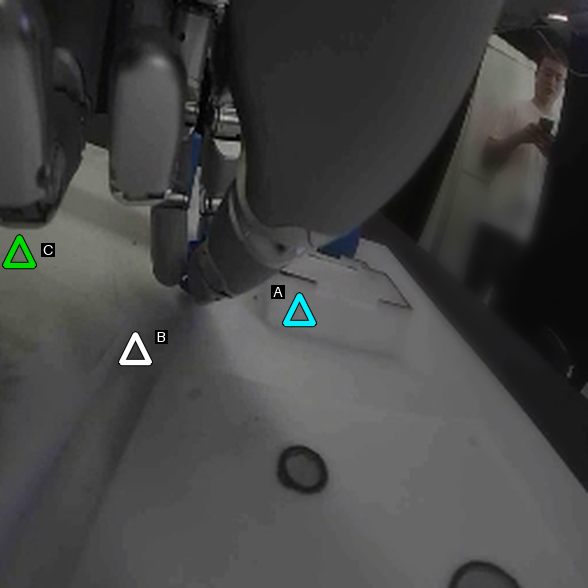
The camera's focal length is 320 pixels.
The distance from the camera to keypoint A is 5.3 inches.
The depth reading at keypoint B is 3.8 inches.
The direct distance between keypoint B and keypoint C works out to 2.3 inches.
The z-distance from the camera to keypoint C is 3.7 inches.
